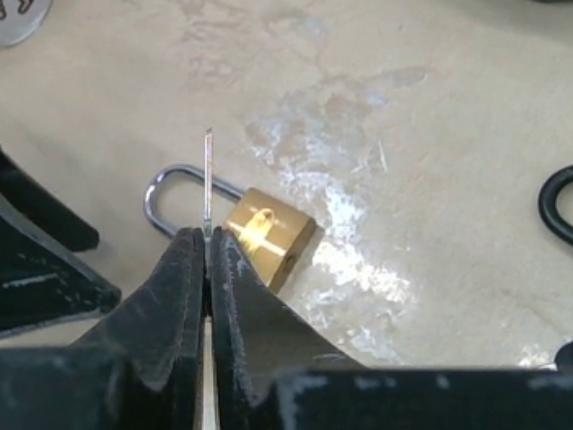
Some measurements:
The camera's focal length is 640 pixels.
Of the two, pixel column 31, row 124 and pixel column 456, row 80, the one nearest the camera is pixel column 456, row 80.
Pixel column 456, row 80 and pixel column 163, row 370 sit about 33.4 centimeters from each other.
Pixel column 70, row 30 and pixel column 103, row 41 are 4.3 centimeters apart.
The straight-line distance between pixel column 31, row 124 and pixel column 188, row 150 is 15.4 centimeters.
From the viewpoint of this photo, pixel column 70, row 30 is 51.2 centimeters away.
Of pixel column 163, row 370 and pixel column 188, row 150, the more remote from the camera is pixel column 188, row 150.
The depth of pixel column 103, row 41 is 49.2 centimeters.
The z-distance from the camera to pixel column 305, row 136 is 39.5 centimeters.
